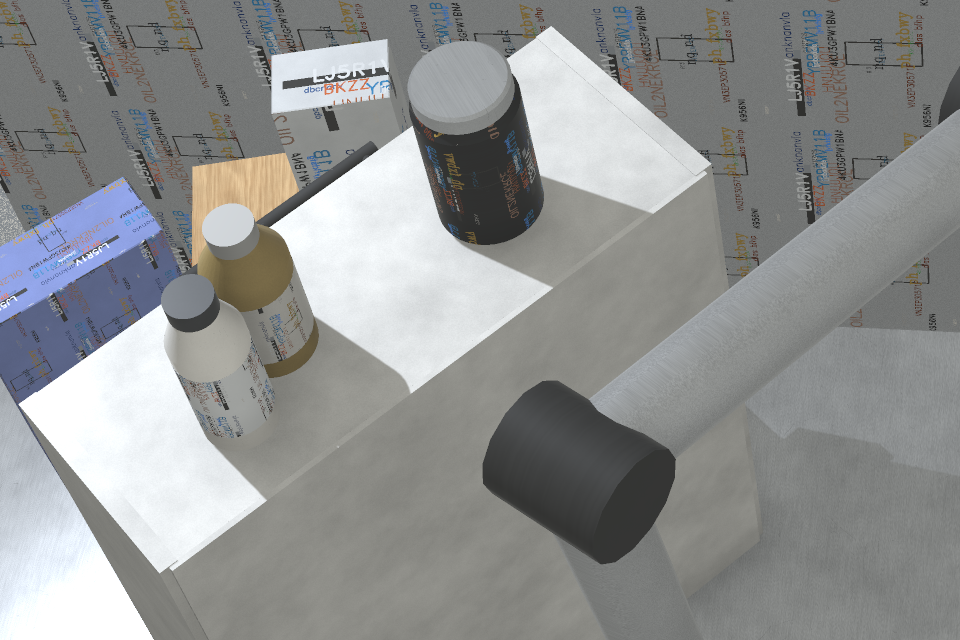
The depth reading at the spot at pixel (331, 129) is 2.0 m.
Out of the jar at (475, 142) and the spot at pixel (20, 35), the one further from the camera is the spot at pixel (20, 35).
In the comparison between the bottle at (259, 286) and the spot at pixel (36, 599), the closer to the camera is the bottle at (259, 286).
